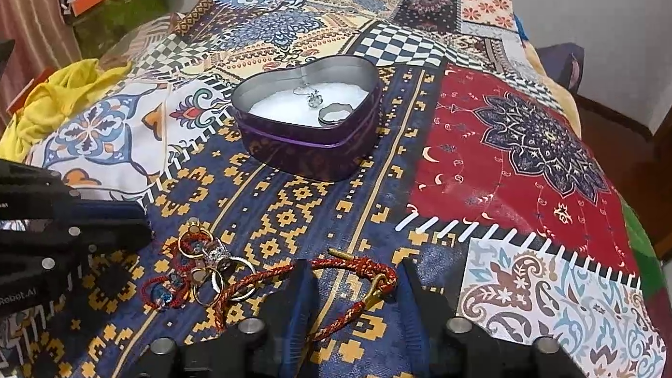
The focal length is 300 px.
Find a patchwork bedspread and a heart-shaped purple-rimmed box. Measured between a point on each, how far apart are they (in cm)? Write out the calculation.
Patchwork bedspread: pixel (478, 182), depth ≈ 15.4 cm
Heart-shaped purple-rimmed box: pixel (325, 154), depth ≈ 15.1 cm
Gap across the image ≈ 8.4 cm
Depth gap = 15.4 - 15.1 = 0.3 cm
Distance = √(gap across the image² + depth gap²) = √(8.4² + 0.3²) = 8.4 cm
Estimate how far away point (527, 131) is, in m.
0.183
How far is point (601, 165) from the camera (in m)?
1.030
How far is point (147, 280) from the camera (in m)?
0.123
